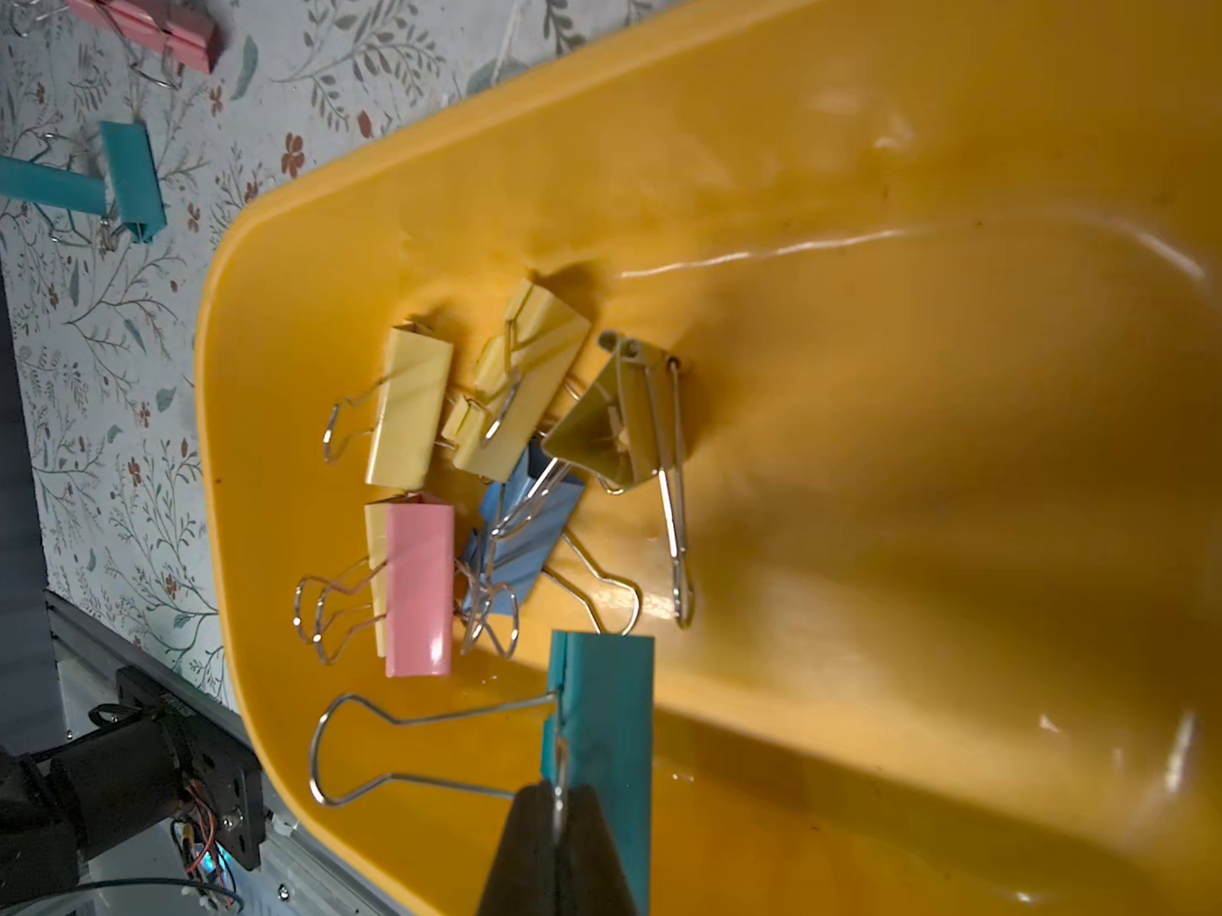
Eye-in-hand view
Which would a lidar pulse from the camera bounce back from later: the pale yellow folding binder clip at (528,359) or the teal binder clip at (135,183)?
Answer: the teal binder clip
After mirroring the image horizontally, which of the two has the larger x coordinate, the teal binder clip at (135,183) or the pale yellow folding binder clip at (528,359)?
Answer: the teal binder clip
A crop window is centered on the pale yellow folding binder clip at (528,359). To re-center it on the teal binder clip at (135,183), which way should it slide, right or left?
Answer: left
